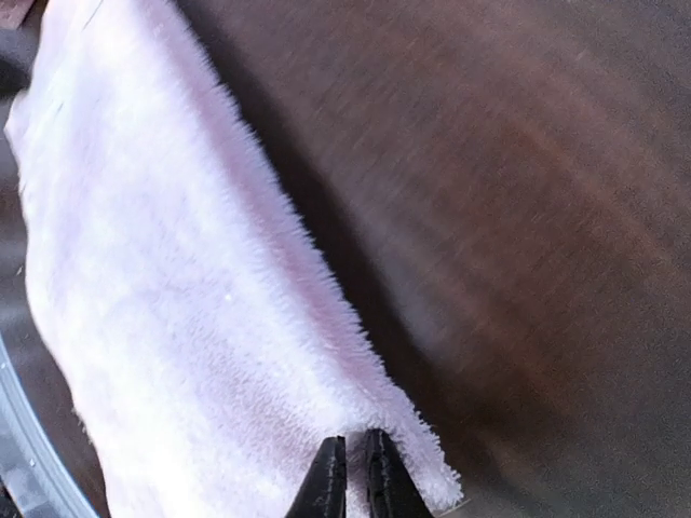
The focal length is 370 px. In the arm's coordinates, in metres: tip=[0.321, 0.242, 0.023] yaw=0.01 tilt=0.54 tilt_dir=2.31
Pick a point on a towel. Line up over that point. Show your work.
Towel: pixel (200, 329)
Spot straight below the gripper: (359, 449)
Error right in the image ≈ -0.060 m
Error up in the image ≈ 0.030 m
Image right, in the arm's axes = (cos(yaw), sin(yaw)) = (cos(0.01), sin(0.01)) = (1.000, 0.010)
Image up, in the arm's axes = (-sin(yaw), cos(yaw)) = (-0.010, 1.000)
Move = error right · image right + error up · image up = -0.060 · (1.000, 0.010) + 0.030 · (-0.010, 1.000) = (-0.060, 0.029) m
New position = tip + move = (0.321, 0.242) + (-0.060, 0.029) = (0.261, 0.271) m
Length of the move = √((-0.060)² + 0.029²) = 0.067 m
Already lined up (within 0.02 m)? 0.067 ≥ 0.02, so no
